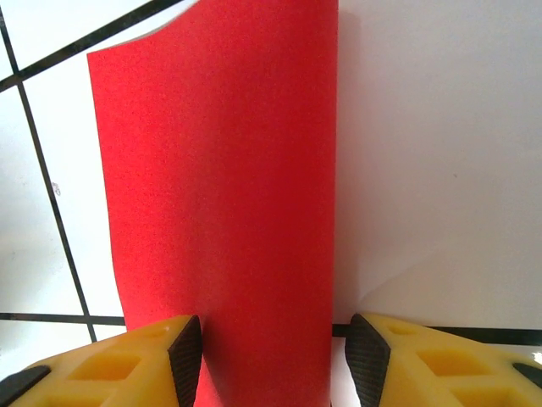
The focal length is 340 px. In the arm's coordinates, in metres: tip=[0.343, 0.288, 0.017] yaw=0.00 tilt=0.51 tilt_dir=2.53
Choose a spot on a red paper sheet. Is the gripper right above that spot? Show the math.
Red paper sheet: at (215, 106)
Going straight down, the gripper lands at: (278, 330)
Error right in the picture ≈ -0.017 m
Error up in the picture ≈ 0.061 m
Picture right, in the arm's axes = (cos(yaw), sin(yaw)) = (cos(0.00), sin(0.00)) = (1.000, 0.000)
Picture up, in the arm's axes = (-sin(yaw), cos(yaw)) = (0.000, 1.000)
Move = error right × picture right + error up × picture up = -0.017 × (1.000, 0.000) + 0.061 × (0.000, 1.000) = (-0.017, 0.061) m
New position = tip + move = (0.343, 0.288) + (-0.017, 0.061) = (0.326, 0.349) m
Distance to move = √((-0.017)² + 0.061²) = 0.063 m
Lined up (within 0.02 m)? 0.063 ≥ 0.02, so no
